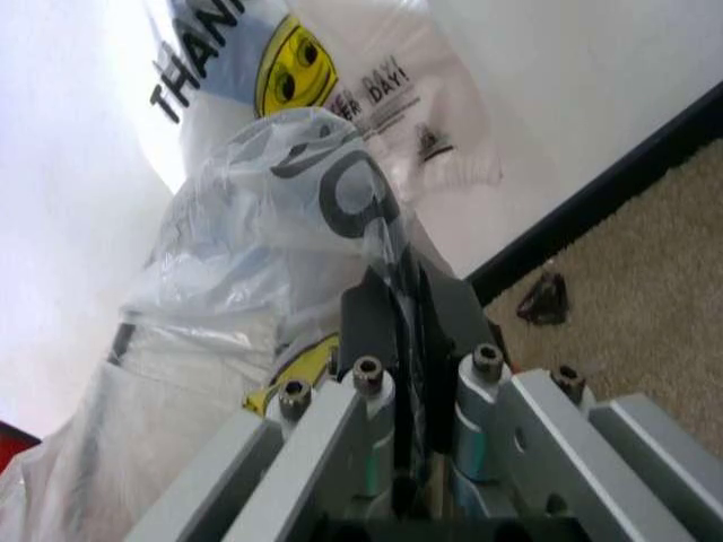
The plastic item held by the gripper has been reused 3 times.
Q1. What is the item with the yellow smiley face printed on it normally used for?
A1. It is normally used for carrying shopping or takeaway items.

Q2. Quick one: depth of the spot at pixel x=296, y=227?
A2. 14.1cm

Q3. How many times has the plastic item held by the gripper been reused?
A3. 3 times

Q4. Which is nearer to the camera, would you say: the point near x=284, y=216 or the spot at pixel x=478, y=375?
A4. the spot at pixel x=478, y=375

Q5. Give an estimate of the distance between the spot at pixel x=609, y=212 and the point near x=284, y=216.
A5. 47.4cm

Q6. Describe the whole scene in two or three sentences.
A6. A metal gripper with dark fingers is pinching a thin, translucent plastic bag printed with black lettering and yellow smiley faces. The bag lies on a smooth white surface with a black edge. Beyond the edge is a beige, carpet-like floor with a small dark object on it.

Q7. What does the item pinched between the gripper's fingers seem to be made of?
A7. Thin, translucent plastic

